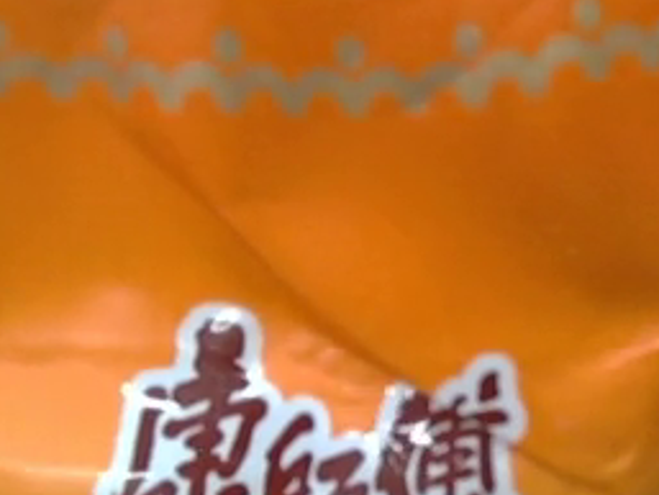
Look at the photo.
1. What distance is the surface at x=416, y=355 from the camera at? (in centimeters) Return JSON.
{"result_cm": 4.7}
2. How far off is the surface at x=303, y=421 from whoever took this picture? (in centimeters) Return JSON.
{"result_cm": 4.6}
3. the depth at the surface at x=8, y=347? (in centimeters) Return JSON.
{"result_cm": 5.0}
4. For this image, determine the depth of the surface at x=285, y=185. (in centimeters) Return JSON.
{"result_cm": 4.7}
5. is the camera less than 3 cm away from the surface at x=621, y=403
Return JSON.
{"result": false}
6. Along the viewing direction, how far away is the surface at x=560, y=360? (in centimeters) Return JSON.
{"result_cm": 4.6}
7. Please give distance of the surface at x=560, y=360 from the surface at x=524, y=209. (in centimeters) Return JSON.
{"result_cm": 0.7}
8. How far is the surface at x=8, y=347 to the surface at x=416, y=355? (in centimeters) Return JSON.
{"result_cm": 2.0}
